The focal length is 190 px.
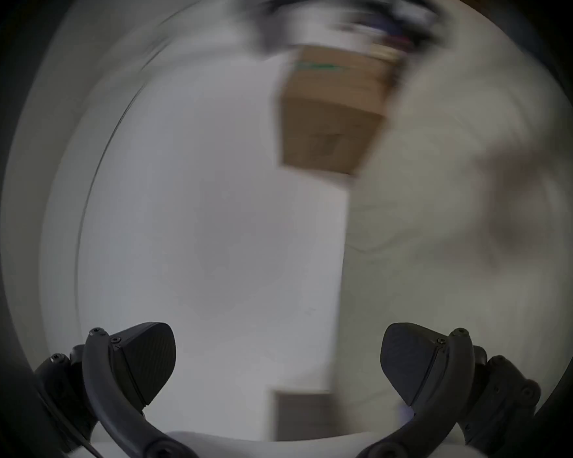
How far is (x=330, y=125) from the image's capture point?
783 mm

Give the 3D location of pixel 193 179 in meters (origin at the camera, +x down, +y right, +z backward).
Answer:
(-0.380, -0.696, -1.244)

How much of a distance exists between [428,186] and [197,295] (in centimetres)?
131.7

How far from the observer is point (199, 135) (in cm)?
131.1

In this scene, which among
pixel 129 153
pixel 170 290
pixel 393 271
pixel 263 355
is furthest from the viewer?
pixel 129 153

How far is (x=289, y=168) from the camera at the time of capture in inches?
48.71

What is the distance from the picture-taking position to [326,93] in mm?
612

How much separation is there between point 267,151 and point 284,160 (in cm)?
20.0

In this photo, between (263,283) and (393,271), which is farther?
(263,283)

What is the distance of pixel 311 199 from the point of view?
1.181 metres

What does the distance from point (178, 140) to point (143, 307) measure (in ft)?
4.738

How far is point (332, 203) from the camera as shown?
1166 mm

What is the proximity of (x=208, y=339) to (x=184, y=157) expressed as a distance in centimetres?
139.7

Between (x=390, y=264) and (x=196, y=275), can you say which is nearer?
(x=390, y=264)

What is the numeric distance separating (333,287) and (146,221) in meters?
1.489

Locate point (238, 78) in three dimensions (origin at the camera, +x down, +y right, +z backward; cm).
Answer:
(-152.8, -45.7, -142.3)

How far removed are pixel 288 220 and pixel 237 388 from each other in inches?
48.78

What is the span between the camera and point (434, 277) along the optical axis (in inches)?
13.14

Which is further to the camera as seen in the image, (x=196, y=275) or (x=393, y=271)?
(x=196, y=275)

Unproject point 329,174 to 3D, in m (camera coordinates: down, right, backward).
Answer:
(-0.375, 0.294, -1.213)

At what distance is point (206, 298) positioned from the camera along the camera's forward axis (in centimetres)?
108.9

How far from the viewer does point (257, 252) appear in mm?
1132

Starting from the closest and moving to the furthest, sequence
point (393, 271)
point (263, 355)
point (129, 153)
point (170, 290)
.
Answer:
point (393, 271)
point (263, 355)
point (170, 290)
point (129, 153)
